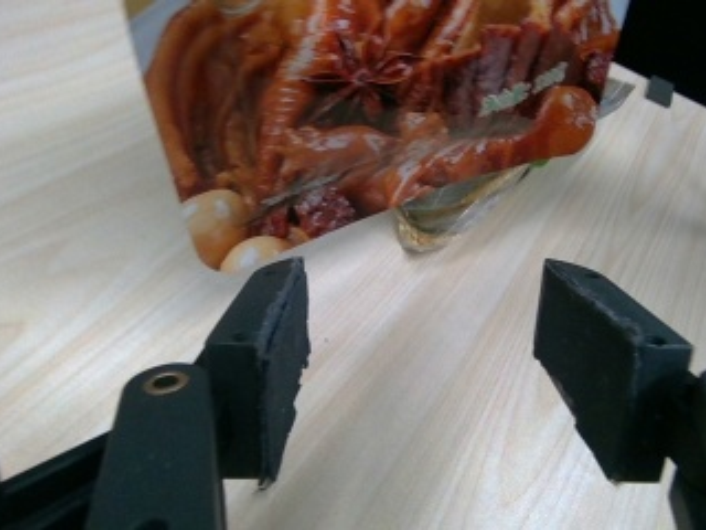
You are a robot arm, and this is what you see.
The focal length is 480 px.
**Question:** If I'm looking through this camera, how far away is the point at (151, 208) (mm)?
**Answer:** It's about 213 millimetres away.

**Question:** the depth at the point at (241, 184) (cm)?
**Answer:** 15.3 centimetres from the camera.

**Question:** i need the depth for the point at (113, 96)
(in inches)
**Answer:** It's about 10.1 inches away.

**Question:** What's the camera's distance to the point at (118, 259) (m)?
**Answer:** That's 0.194 metres.

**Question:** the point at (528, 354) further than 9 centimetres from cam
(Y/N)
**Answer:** Y

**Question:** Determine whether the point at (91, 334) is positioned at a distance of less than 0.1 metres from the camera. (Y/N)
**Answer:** N

